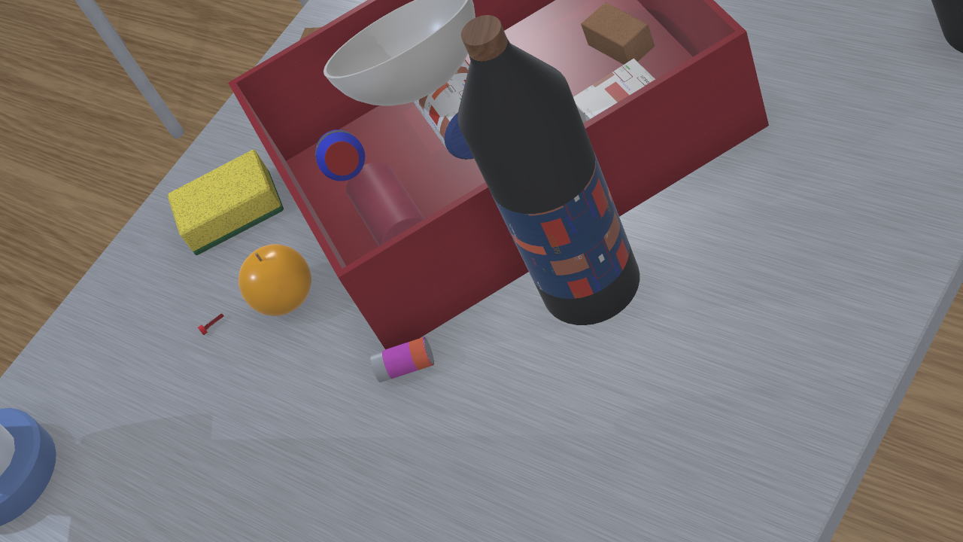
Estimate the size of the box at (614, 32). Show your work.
Physical size ≈ 6.9 cm
Opposite edges: (587, 18), (648, 51)
Size in pixels = √((648 - 587)² + (51 - 18)²) = 69 px
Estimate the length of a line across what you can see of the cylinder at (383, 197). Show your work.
Physical size ≈ 4.7 cm
Opposite edges: (359, 213), (403, 186)
Size in pixels = √((403 - 359)² + (213 - 186)²) = 52 px
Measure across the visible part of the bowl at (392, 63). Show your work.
Physical size ≈ 13.8 cm
Opposite edges: (344, 94), (474, 13)
Size in pixels = √((474 - 344)² + (94 - 13)²) = 153 px
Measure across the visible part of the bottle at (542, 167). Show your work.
Physical size ≈ 8.5 cm
Opposite edges: (491, 192), (591, 144)
Size in pixels = √((591 - 491)² + (192 - 144)²) = 111 px
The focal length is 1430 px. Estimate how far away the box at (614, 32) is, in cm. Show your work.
Distance = focal length × physical size / size in pixels = 1430 × 6.9 / 69 = 143.0 cm
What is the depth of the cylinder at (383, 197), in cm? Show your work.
Distance = focal length × physical size / size in pixels = 1430 × 4.7 / 52 = 129.2 cm
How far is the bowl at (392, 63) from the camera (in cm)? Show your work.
Distance = focal length × physical size / size in pixels = 1430 × 13.8 / 153 = 129.0 cm
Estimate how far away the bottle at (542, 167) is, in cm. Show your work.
Distance = focal length × physical size / size in pixels = 1430 × 8.5 / 111 = 109.5 cm
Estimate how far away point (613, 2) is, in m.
1.455
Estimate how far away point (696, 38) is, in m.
1.330
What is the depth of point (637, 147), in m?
1.240
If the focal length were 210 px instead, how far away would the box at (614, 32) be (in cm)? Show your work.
Distance = focal length × physical size / size in pixels = 210 × 6.9 / 69 = 21.0 cm
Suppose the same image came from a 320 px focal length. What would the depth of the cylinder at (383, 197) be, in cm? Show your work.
Distance = focal length × physical size / size in pixels = 320 × 4.7 / 52 = 28.9 cm
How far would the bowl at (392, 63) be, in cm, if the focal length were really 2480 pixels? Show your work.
Distance = focal length × physical size / size in pixels = 2480 × 13.8 / 153 = 223.7 cm
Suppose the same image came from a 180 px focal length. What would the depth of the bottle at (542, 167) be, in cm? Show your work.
Distance = focal length × physical size / size in pixels = 180 × 8.5 / 111 = 13.8 cm
